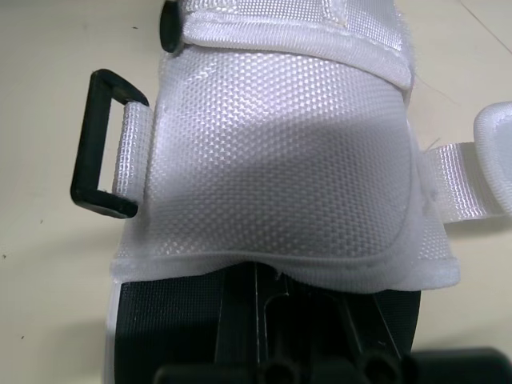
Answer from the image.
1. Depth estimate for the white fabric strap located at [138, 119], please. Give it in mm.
about 69 mm
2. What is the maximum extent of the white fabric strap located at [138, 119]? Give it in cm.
about 2.2 cm
